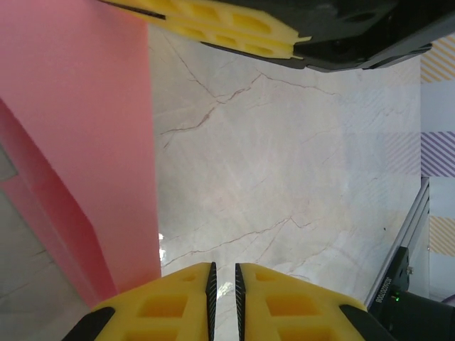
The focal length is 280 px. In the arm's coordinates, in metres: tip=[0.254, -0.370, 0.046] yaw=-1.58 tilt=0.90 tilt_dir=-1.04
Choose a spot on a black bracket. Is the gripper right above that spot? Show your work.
Black bracket: at (395, 286)
Where the gripper would land: (175, 258)
Gap right in the image ≈ 0.319 m
Gap up in the image ≈ -0.116 m
Image right, in the arm's axes = (cos(yaw), sin(yaw)) = (cos(-1.58), sin(-1.58)) = (-0.009, -1.000)
Image up, in the arm's axes = (-sin(yaw), cos(yaw)) = (1.000, -0.009)
Move = gap right · image right + gap up · image up = 0.319 · (-0.009, -1.000) + (-0.116) · (1.000, -0.009) = (-0.119, -0.318) m
Target = tip + move = (0.254, -0.370) + (-0.119, -0.318) = (0.135, -0.688) m
Distance to move = √((-0.119)² + (-0.318)²) = 0.340 m
Lined up (within 0.02 m)? 0.340 ≥ 0.02, so no
